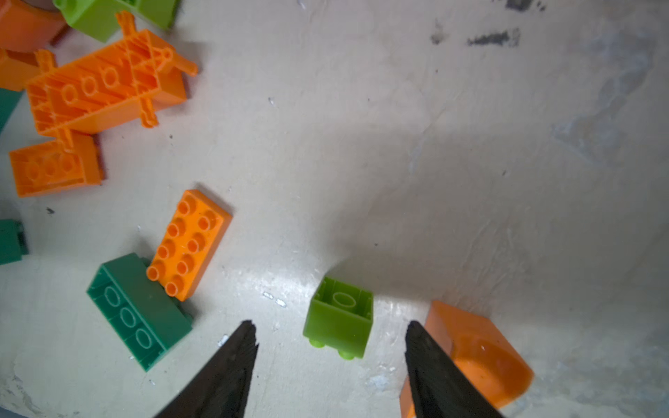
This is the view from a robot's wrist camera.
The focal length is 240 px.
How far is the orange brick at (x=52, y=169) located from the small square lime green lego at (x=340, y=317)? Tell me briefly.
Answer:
Close to 221 millimetres.
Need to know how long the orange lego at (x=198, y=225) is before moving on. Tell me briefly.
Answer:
It's about 62 millimetres long.
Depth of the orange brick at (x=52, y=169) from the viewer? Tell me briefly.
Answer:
The depth is 166 millimetres.
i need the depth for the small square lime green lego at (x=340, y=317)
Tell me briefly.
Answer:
About 113 millimetres from the camera.
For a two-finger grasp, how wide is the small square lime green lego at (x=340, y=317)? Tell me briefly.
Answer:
Looks like 31 millimetres.
